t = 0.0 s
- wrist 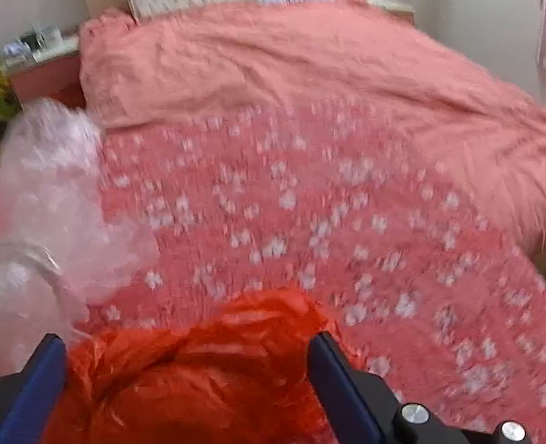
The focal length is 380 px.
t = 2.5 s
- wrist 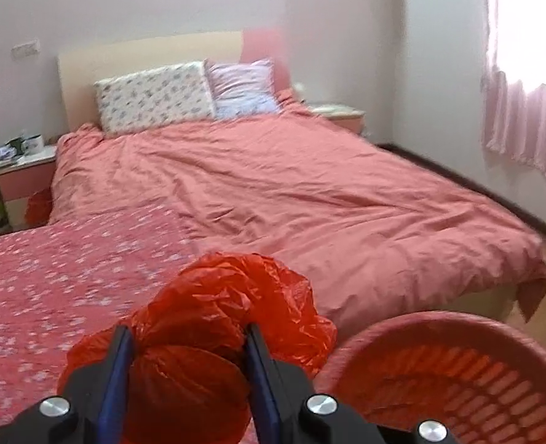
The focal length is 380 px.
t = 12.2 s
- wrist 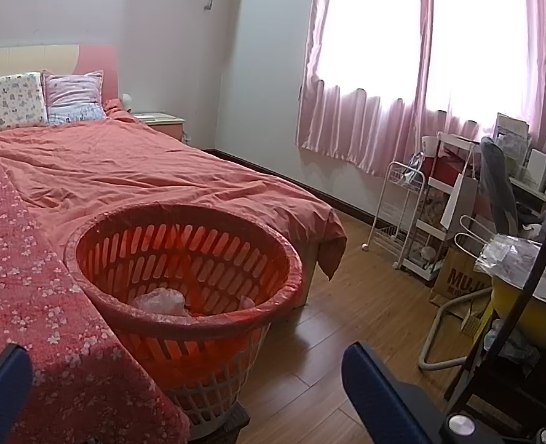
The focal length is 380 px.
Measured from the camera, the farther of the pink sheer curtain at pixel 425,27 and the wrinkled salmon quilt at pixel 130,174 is the pink sheer curtain.
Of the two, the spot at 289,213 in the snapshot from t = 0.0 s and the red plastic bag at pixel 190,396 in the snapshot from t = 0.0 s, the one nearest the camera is the red plastic bag at pixel 190,396 in the snapshot from t = 0.0 s.
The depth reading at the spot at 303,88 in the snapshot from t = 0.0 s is 97.1 centimetres.
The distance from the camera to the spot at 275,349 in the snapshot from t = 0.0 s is 11.6 centimetres.
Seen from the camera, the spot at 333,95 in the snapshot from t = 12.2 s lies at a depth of 266.8 centimetres.
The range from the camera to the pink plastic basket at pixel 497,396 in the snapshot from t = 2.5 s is 33.0 centimetres.
